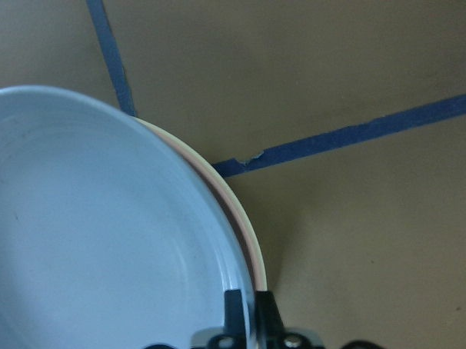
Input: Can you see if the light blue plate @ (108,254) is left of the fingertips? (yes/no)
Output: Yes
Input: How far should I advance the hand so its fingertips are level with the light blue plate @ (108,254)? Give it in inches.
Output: 2.2
